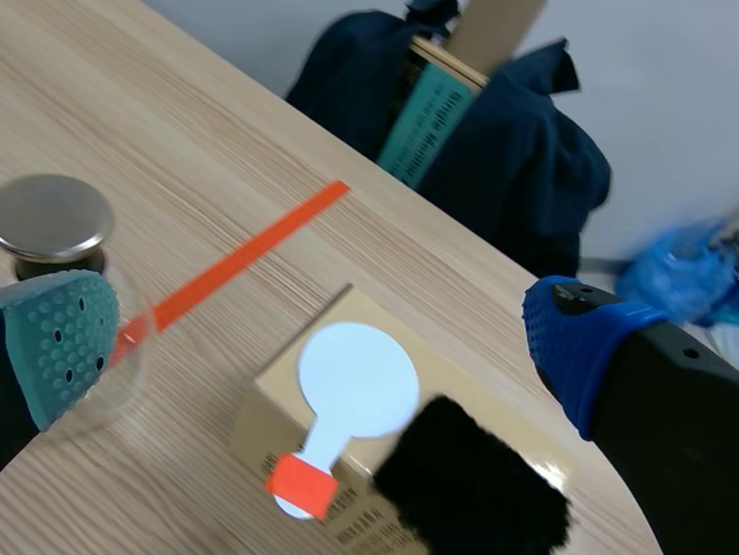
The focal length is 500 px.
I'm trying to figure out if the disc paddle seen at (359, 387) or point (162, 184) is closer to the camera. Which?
disc paddle seen at (359, 387)

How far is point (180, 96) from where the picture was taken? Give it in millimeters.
532

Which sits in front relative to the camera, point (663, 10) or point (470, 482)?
point (470, 482)

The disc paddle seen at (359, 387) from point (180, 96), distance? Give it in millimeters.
415

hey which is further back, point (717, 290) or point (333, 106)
point (717, 290)

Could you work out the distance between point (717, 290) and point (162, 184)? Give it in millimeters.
1786

